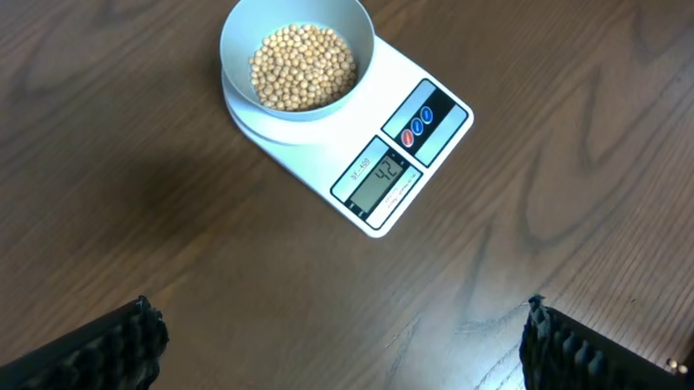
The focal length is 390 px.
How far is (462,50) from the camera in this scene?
1.278 ft

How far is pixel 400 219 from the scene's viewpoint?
35.1cm

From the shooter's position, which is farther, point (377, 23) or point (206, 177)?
point (377, 23)

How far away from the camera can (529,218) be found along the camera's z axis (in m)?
0.353

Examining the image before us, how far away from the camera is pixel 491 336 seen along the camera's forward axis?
1.086ft

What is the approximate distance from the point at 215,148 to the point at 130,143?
0.083 meters

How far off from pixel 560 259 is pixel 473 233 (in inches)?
3.21

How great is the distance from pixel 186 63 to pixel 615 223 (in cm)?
44.1

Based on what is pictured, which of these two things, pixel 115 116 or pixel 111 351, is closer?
pixel 111 351

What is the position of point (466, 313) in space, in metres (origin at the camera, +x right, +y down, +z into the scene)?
(0.104, 0.103, 0.335)

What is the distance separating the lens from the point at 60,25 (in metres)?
0.391

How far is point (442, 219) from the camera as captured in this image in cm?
35.2

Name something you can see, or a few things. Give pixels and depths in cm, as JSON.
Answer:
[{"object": "pale bowl", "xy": [239, 32], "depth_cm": 30.9}]

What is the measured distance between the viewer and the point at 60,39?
388mm

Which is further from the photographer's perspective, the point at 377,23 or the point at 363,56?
the point at 377,23

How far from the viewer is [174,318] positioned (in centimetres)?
33.1

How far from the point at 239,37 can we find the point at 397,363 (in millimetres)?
301

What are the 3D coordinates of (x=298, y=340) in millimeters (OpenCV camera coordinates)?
(-41, 125, 328)
